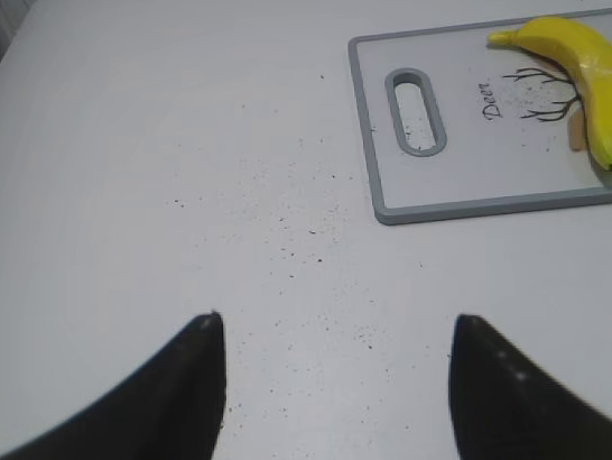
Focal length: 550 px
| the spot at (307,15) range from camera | 58 centimeters. |
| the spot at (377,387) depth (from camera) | 34 centimeters. |
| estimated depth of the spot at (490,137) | 44 centimeters. |
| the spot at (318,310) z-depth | 37 centimeters. |
